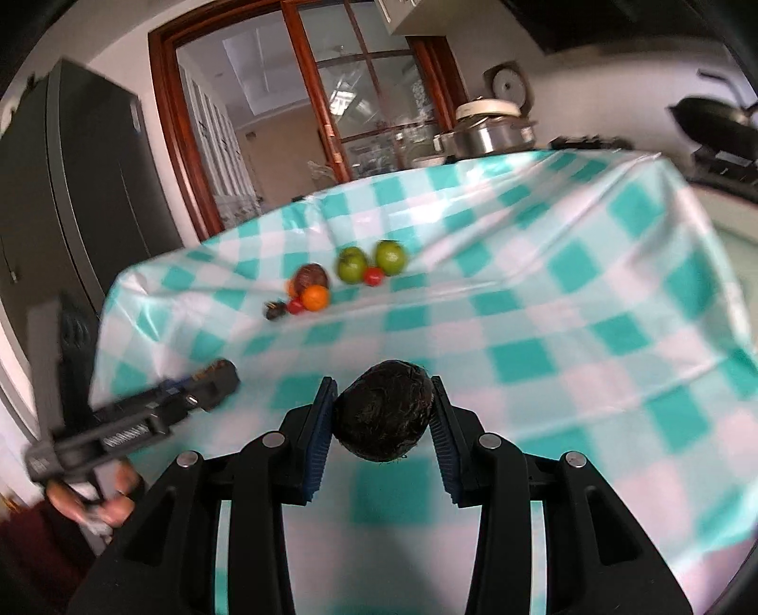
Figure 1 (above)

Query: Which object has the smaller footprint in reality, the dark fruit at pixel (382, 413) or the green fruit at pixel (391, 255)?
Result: dark fruit
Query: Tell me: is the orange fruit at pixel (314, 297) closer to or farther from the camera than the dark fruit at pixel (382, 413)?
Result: farther
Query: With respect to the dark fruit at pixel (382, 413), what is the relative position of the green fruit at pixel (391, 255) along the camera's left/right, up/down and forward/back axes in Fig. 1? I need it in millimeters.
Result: 15 to the right; 132 up; 375 forward
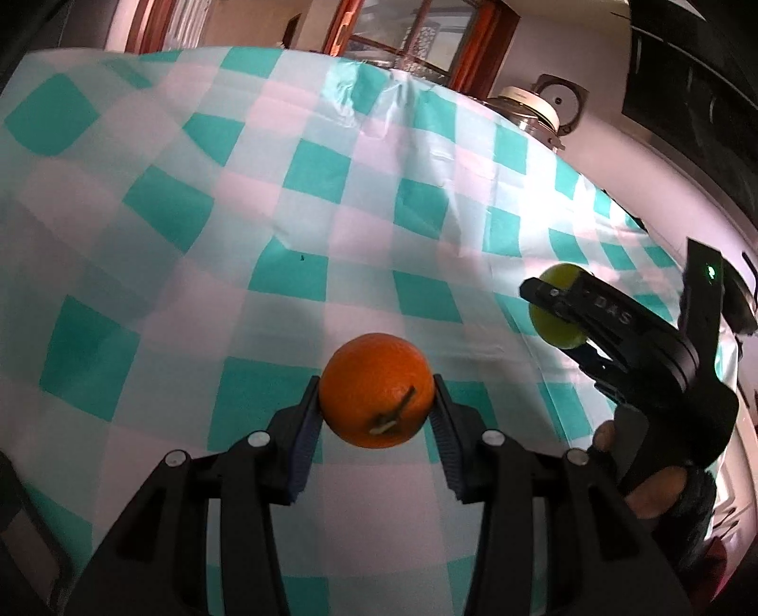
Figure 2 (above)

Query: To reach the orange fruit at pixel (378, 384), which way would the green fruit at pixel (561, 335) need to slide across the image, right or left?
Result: left
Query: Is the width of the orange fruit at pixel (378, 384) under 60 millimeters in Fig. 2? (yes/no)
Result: Yes
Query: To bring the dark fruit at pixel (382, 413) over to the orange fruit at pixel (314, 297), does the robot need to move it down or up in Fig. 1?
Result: up
